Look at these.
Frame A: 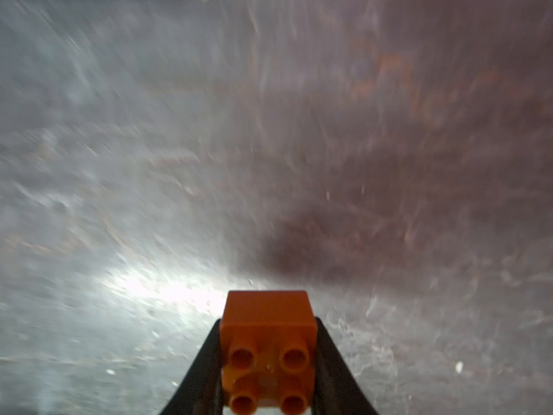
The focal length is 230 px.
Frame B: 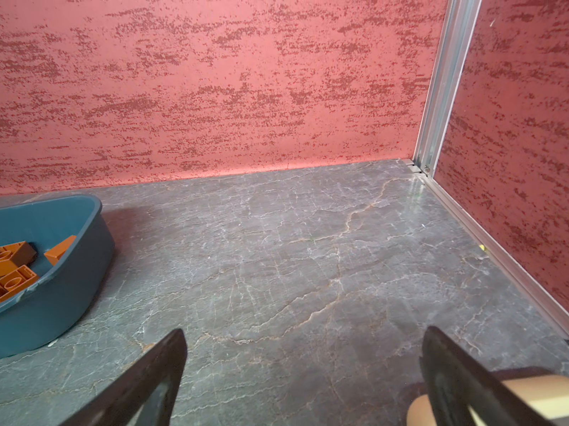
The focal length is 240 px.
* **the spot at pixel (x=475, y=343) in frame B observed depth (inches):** 7.6
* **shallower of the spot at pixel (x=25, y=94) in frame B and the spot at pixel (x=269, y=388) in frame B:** spot at pixel (x=269, y=388) in frame B
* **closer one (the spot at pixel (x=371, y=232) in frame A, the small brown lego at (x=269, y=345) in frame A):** small brown lego at (x=269, y=345) in frame A
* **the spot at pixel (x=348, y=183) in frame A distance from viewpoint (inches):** 4.9
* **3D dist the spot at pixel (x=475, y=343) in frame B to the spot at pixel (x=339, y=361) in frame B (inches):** 4.6
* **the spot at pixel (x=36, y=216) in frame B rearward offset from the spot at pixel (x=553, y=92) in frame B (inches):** 3.0
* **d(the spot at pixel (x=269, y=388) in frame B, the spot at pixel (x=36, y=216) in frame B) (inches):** 13.2
